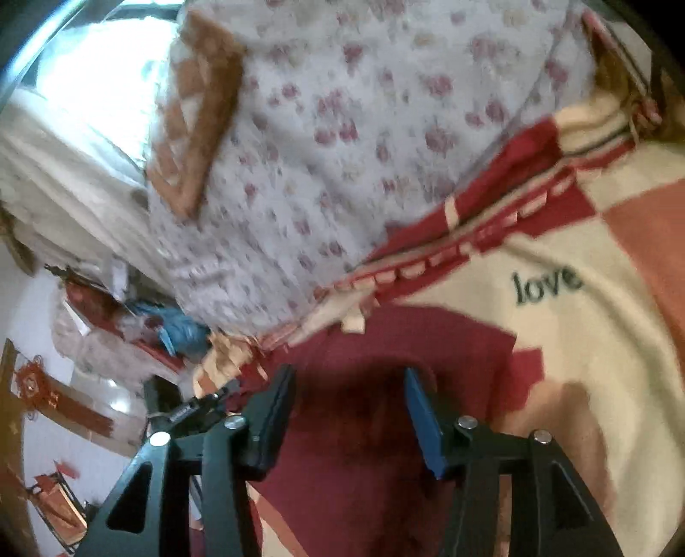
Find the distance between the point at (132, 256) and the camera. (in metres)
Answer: 0.756
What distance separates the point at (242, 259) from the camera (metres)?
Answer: 0.502
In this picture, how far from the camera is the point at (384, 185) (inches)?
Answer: 10.4
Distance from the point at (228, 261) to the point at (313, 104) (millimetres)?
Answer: 403
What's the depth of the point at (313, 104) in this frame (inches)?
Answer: 9.6
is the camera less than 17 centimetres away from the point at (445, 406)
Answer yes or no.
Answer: yes
